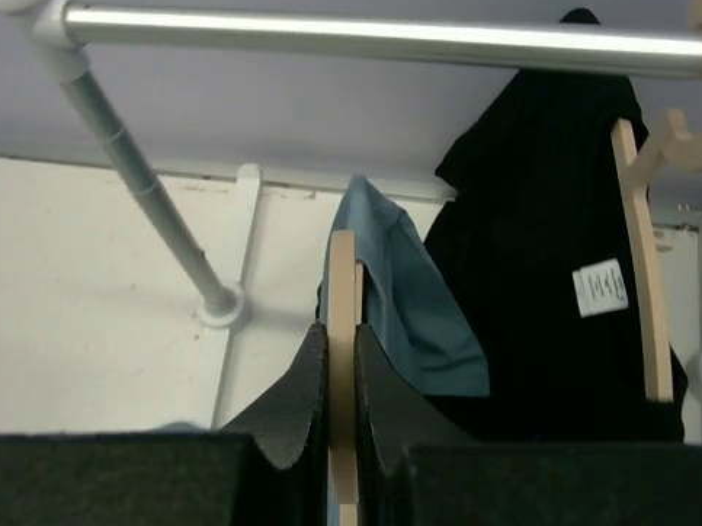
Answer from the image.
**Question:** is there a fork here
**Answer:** No

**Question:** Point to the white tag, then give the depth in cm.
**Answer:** (599, 289), 36.1 centimetres

